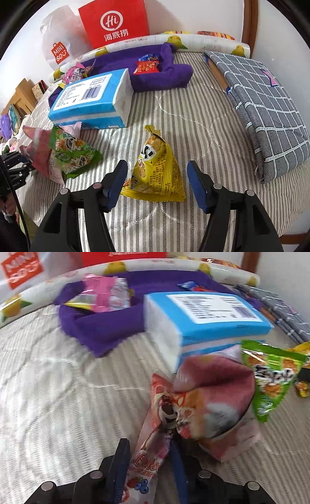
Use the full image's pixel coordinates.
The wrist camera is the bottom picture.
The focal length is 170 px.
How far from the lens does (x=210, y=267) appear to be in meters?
0.384

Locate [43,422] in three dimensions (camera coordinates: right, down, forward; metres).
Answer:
(-0.110, 0.040, 0.130)

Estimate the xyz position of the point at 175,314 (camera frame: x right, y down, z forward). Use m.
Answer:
(0.020, -0.062, 0.151)

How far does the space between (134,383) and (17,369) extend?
17.5 centimetres

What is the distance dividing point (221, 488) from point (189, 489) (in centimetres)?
1.5

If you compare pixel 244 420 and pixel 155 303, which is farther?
pixel 155 303

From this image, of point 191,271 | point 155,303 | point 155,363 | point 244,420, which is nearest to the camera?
point 244,420

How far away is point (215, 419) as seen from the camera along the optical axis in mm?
94

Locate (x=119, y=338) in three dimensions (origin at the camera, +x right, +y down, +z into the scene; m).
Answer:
(-0.045, -0.051, 0.205)

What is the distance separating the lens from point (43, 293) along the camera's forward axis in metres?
0.262

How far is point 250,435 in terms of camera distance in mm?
131

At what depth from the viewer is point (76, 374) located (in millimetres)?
172

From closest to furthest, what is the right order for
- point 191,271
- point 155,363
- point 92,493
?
1. point 92,493
2. point 155,363
3. point 191,271

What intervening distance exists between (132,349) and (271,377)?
159 mm

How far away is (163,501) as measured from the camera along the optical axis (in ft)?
0.321

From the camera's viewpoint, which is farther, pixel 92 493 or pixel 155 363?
pixel 155 363

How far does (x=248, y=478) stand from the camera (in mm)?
109

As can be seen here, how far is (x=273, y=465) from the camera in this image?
0.380 feet

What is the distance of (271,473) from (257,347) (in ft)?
0.403

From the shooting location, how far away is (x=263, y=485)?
103 millimetres

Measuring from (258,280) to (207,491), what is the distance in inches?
27.89

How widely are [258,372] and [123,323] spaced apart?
0.525 ft

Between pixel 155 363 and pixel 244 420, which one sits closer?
pixel 244 420
